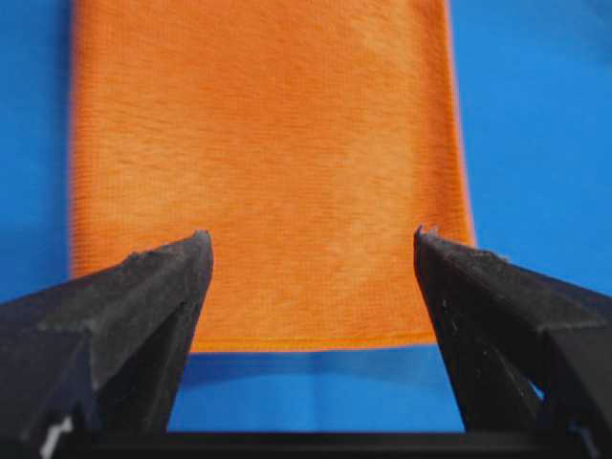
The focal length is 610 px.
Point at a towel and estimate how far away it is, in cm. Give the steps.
Position in the image: (269, 163)
Edges: (72, 175), (462, 175)
Apparent span = 462 - 72 = 390 px
Physical span: about 15.5 cm
Distance from the camera = focal length * physical span / apparent span = 610 * 15.5 / 390 = 24.2 cm
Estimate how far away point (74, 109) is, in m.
0.223
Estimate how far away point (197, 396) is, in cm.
22.1
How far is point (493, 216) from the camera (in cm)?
26.1
